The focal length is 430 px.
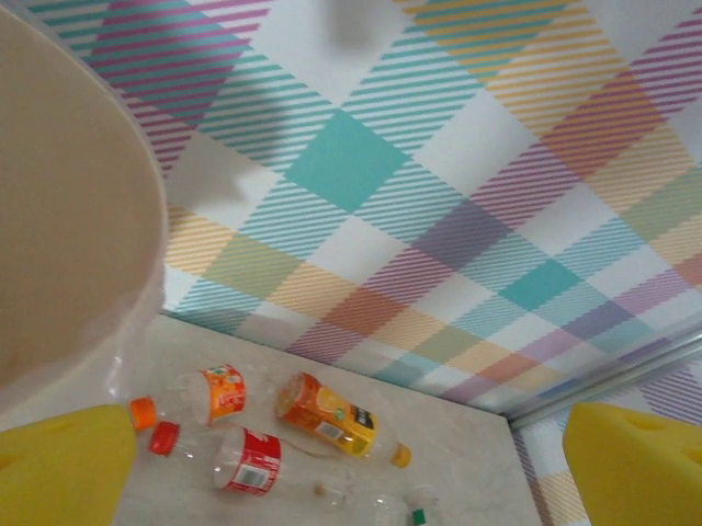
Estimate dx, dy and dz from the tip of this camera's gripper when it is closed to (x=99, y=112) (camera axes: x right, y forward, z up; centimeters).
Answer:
(-14.4, 15.6, 12.4)

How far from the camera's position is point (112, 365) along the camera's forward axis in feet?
0.565

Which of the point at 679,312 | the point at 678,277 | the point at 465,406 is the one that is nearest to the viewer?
the point at 678,277

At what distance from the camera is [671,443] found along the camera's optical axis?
0.070 metres

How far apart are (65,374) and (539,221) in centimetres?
48.3

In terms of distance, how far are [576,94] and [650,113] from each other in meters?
0.087

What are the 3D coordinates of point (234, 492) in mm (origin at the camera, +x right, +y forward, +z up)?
(-120, 462, -247)

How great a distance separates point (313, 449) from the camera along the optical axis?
55.5cm

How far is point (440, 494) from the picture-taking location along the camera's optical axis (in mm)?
663

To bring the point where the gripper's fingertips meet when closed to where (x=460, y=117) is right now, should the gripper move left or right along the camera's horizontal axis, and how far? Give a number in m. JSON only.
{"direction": "right", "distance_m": 0.103}

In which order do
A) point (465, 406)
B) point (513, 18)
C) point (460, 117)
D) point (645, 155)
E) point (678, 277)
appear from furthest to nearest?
point (465, 406), point (678, 277), point (645, 155), point (460, 117), point (513, 18)

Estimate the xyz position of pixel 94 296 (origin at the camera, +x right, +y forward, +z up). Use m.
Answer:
(-0.162, 0.277, -0.021)

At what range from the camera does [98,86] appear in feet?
0.812

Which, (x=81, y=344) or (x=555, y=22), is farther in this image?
(x=555, y=22)

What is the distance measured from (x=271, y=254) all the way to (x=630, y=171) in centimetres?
39.9

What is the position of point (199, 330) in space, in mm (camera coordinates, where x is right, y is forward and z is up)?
(-187, 552, -85)

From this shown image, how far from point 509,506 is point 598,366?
31.3cm

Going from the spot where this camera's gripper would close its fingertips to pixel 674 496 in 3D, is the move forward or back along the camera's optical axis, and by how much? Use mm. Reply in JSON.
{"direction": "back", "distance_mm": 28}

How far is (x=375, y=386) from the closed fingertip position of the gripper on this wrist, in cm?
64.2

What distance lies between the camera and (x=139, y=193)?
9.34 inches

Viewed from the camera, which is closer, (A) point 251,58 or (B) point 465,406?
(A) point 251,58

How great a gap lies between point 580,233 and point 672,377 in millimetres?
466

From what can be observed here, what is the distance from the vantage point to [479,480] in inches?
29.29

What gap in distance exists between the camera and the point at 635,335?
745mm

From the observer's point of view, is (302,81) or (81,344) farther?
(302,81)

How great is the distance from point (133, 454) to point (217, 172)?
1.116 ft

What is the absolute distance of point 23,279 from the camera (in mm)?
320
